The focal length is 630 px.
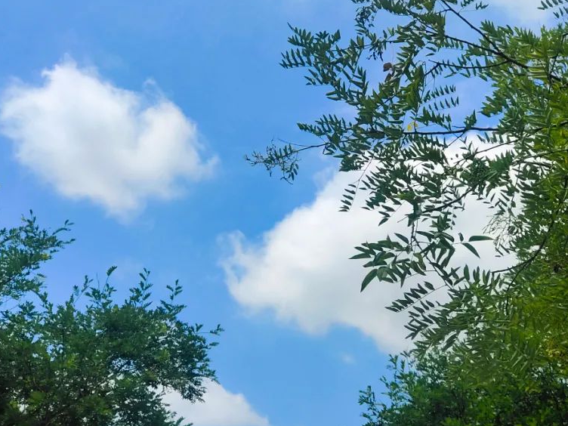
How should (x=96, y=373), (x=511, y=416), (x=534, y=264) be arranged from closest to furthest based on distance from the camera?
(x=534, y=264), (x=511, y=416), (x=96, y=373)

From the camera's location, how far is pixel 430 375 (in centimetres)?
1461

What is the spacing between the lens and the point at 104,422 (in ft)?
52.7

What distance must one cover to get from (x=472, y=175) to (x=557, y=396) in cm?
1039

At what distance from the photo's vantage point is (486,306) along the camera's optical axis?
15.1 ft

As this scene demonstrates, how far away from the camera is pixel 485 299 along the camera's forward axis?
4555mm

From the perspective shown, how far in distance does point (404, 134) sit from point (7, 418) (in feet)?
45.8

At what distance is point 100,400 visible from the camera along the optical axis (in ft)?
48.2

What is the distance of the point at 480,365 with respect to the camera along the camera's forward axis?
15.0 ft

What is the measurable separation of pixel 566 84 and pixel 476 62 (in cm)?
79

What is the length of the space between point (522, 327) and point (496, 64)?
227 centimetres

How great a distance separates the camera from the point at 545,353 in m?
10.2

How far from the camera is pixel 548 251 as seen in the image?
7.33 metres

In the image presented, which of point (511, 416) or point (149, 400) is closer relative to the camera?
point (511, 416)

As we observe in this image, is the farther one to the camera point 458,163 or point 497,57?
point 497,57

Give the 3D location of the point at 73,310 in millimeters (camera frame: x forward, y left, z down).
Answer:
(16802, 5475, 2554)

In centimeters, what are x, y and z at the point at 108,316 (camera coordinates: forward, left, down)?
(1675, 457, 269)

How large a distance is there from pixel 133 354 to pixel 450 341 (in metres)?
13.7

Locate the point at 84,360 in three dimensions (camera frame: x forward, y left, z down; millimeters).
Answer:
(15433, 4780, 3544)

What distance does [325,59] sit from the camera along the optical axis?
196 inches

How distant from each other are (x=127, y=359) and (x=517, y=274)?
46.2 feet

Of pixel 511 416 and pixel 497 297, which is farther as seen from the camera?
pixel 511 416

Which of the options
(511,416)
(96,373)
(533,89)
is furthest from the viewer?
(96,373)
